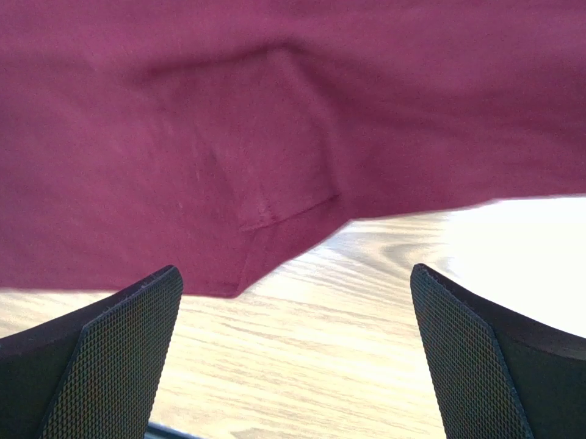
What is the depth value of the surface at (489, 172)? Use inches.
about 7.9 inches
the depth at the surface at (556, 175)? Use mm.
about 191 millimeters
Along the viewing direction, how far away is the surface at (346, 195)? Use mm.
about 225 millimeters
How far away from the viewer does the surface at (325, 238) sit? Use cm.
about 23.7 centimeters
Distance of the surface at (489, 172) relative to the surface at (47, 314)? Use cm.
about 34.1 centimeters
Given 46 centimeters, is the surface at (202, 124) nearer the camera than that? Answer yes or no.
yes
